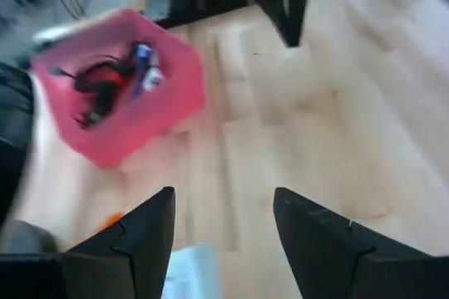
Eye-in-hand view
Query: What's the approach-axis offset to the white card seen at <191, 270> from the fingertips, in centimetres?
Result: 9.7 cm
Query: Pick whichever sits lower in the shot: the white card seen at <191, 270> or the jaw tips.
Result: The white card seen at <191, 270>
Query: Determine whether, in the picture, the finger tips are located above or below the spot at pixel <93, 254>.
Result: Above
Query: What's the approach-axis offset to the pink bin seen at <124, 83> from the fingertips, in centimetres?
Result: 34.3 cm
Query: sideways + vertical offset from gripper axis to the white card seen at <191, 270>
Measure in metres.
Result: Left: 0.019 m; down: 0.130 m
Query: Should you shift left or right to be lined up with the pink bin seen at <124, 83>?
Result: Left
